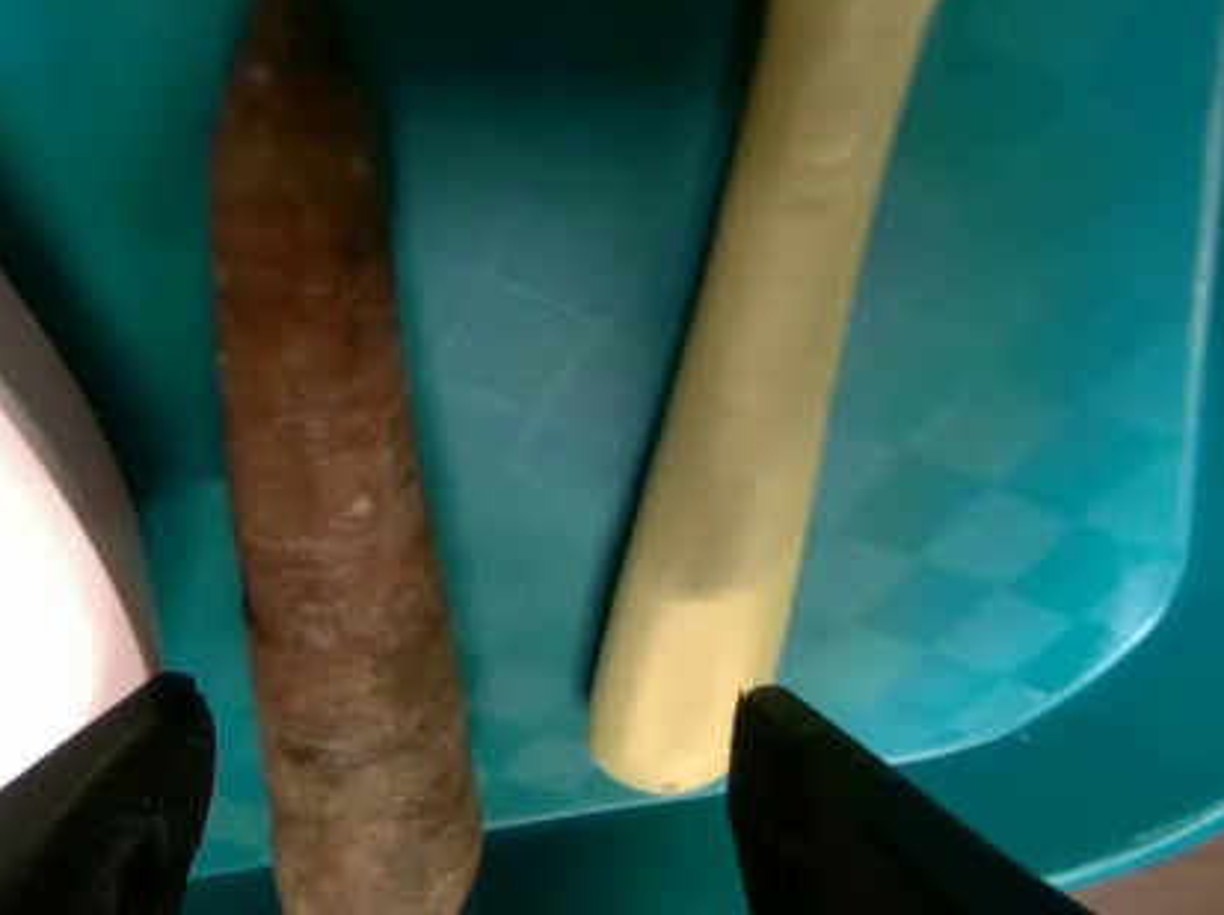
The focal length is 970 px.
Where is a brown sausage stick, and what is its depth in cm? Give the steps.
Location: (348, 623)
Endpoints: (227, 437), (407, 416)
Size in the image = sqrt((407 - 227)**2 + (437 - 416)**2) = 181 px
True size ~ 1.6 cm
Depth = focal length * true size / size in the image = 970 * 1.6 / 181 = 8.6 cm
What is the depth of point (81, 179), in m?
0.087
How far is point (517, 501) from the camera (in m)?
0.110
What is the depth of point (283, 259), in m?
0.076
